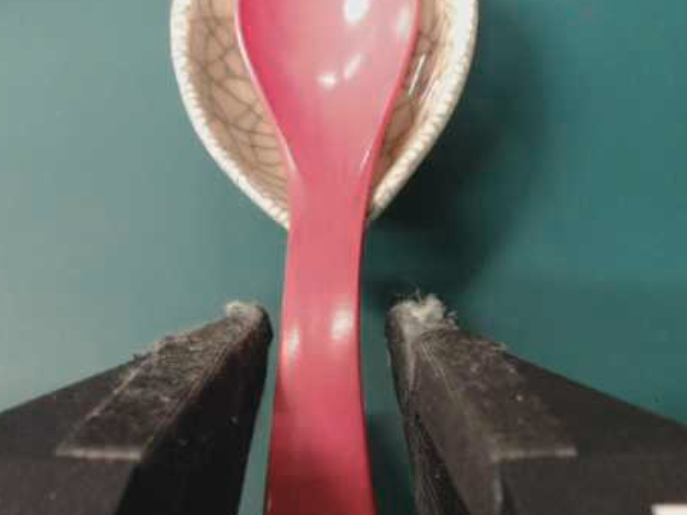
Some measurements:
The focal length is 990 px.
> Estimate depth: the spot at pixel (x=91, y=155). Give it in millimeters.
The depth is 225 millimeters.
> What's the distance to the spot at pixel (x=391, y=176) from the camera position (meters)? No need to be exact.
The camera is 0.18 meters from the spot at pixel (x=391, y=176).
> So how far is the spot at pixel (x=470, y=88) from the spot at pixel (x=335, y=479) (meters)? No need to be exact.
Looks like 0.10 meters.
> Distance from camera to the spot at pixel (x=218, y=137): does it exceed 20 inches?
No
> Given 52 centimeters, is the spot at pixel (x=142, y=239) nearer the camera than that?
Yes
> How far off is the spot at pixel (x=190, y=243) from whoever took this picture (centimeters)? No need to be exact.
Roughly 21 centimeters from the viewpoint.
